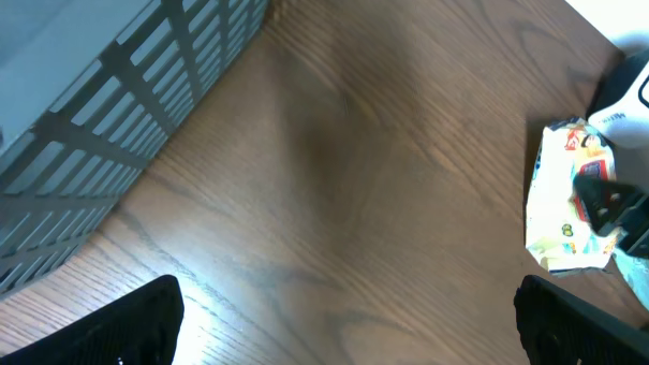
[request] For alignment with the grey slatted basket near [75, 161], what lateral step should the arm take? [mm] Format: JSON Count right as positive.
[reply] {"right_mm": -143}
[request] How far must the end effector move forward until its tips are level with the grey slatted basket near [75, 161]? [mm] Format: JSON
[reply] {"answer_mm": 96}
